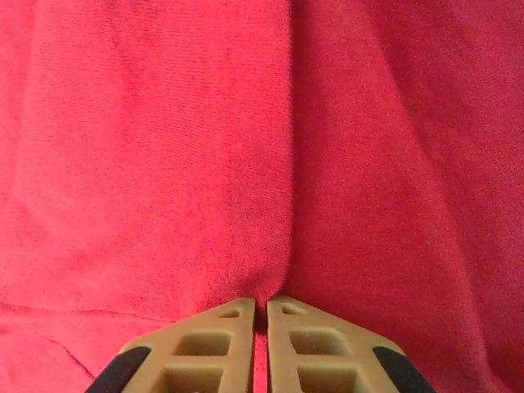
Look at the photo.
Q: Which way is the t-shirt located at (164,148), left or right of the gripper jaws?
A: left
Q: What's the approach distance from the fingertips to the t-shirt located at (164,148)?
A: 1.3 centimetres
Q: Robot, how far up or down in your own frame do you need to shift to line up with the t-shirt located at (164,148)?
A: 4.5 centimetres up
